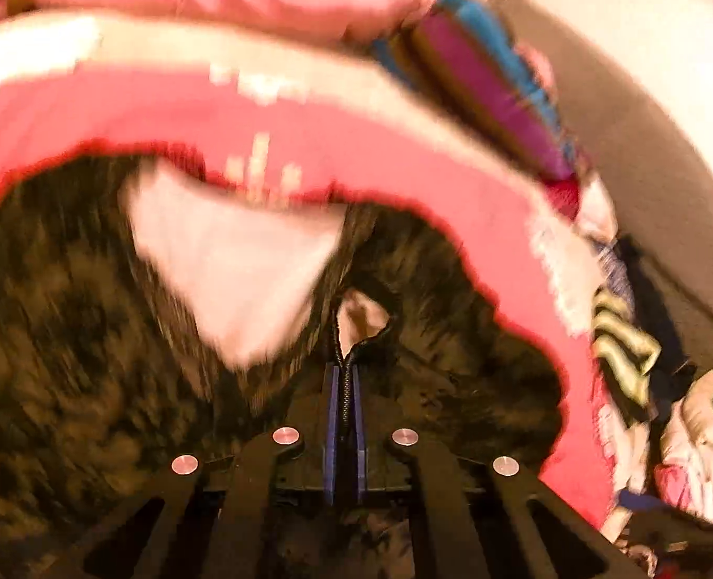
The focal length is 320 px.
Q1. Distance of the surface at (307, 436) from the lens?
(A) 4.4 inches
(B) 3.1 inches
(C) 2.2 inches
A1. B

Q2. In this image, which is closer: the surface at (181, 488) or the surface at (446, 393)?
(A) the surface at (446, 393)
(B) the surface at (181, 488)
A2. B

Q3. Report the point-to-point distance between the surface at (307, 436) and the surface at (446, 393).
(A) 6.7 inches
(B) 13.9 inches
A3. A

